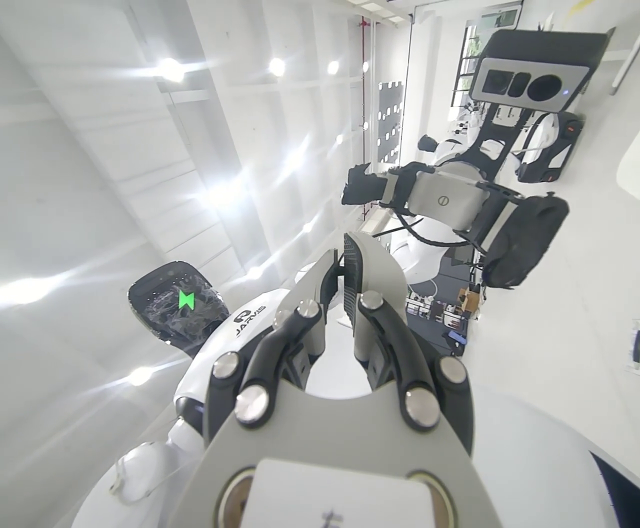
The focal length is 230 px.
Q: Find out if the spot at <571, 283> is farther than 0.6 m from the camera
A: yep
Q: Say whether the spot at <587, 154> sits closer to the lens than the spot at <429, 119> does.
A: yep
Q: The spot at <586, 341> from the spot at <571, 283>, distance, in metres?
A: approximately 0.41 m
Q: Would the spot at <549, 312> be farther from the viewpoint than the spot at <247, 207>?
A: nope
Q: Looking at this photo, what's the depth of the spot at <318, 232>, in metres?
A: approximately 6.25 m
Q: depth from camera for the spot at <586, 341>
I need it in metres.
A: approximately 1.22 m
